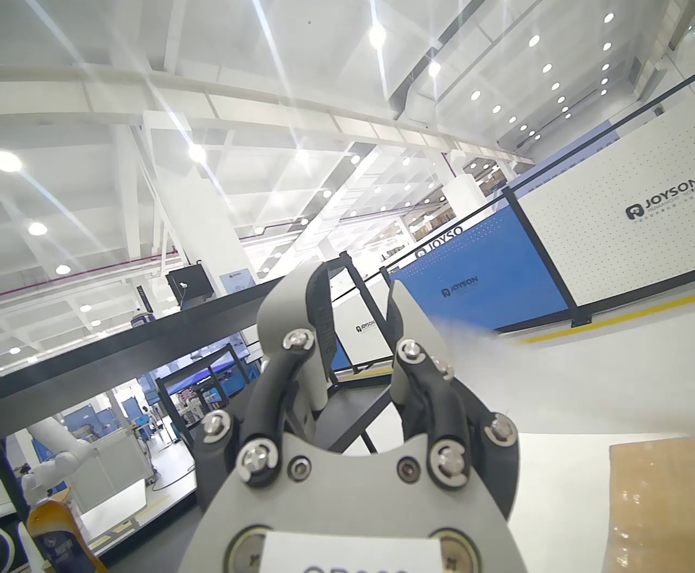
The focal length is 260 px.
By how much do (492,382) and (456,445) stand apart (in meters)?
2.074

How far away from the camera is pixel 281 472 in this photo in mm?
59

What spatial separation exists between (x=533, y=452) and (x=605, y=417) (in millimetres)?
1026

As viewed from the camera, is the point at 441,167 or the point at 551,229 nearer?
the point at 551,229

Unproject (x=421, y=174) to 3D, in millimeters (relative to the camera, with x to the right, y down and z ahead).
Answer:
(2002, -3406, 7802)

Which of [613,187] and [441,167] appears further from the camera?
[441,167]

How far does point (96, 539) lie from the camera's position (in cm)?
99.2

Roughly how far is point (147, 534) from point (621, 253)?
2.583 m

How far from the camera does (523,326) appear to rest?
2.190 meters

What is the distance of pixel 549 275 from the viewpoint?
1.943 metres

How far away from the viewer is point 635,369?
1.166 meters

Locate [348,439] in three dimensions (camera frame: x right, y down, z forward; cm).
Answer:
(-1.3, 29.9, 50.2)

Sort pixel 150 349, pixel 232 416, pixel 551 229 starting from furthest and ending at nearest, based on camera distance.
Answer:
pixel 551 229, pixel 150 349, pixel 232 416

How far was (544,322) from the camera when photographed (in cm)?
206.9

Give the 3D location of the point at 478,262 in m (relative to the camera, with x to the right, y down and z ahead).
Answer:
(1.082, -0.211, 2.272)

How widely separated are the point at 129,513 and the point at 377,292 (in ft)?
8.655

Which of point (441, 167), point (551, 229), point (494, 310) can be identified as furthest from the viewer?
point (441, 167)

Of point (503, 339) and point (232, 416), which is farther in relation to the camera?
point (503, 339)

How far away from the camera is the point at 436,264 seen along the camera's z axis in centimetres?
252.7

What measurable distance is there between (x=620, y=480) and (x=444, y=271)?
2.457 m

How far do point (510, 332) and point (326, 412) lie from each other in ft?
7.049

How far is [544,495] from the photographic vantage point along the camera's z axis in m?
0.332

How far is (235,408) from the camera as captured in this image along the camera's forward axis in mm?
77
